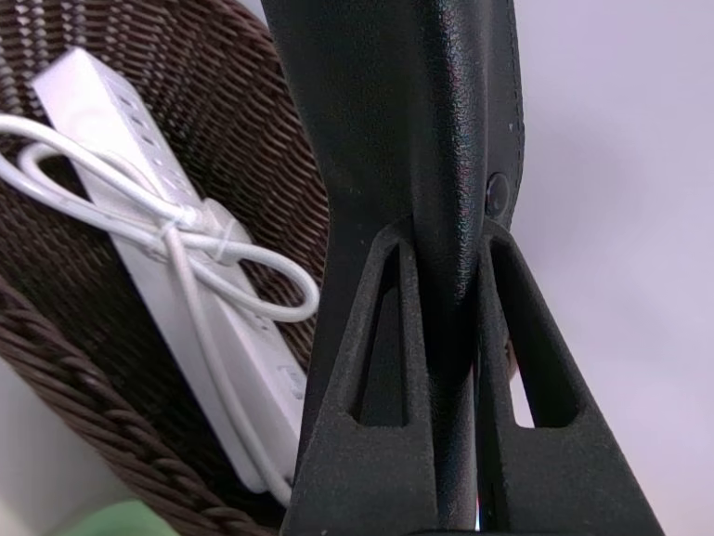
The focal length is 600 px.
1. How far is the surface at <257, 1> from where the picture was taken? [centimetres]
32.3 cm
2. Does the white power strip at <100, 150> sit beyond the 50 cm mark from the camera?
no
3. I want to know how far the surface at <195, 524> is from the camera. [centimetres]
17.7 cm
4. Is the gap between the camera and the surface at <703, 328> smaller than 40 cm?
yes
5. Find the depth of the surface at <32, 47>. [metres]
0.302 m
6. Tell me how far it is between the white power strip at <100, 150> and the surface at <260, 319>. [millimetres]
110 mm
